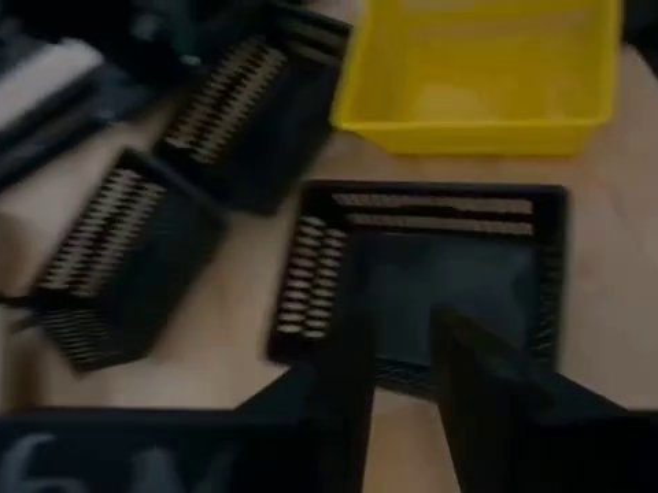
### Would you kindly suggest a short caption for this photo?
Plastic baskets on a pale wooden surface

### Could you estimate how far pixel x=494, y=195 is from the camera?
roughly 22 centimeters

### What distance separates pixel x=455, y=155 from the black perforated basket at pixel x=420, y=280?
roughly 9 centimeters

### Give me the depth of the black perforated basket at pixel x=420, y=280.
roughly 29 centimeters

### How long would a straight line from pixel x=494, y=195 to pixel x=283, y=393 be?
roughly 19 centimeters

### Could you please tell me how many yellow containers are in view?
One.

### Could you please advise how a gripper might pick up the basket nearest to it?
Grip one side by its rim.

